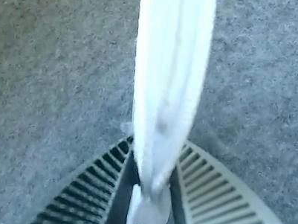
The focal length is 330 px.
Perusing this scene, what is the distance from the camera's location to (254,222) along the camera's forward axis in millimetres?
83

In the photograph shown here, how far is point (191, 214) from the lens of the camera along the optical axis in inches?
3.44

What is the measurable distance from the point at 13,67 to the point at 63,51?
0.200 ft

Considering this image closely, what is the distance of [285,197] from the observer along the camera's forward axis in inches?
9.39

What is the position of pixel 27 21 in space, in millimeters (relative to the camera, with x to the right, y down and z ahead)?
(-142, -105, 389)

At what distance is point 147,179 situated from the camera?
4.33 inches

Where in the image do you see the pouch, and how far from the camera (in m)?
[174, 51], 0.092 m

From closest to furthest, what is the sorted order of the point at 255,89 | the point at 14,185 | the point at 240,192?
the point at 240,192 < the point at 255,89 < the point at 14,185

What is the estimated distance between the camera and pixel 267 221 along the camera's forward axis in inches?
3.25

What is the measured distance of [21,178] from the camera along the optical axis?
0.318 m

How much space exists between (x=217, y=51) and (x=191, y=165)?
20.5cm

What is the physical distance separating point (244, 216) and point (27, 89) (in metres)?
0.311

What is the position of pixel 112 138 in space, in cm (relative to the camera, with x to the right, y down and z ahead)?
(-3.2, 2.3, 30.0)

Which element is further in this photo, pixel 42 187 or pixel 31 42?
pixel 31 42

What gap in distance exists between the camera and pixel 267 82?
26.9 centimetres

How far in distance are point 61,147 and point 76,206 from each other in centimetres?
23.1

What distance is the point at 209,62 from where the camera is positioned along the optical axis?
0.293 m

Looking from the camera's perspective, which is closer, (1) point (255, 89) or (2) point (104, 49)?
(1) point (255, 89)
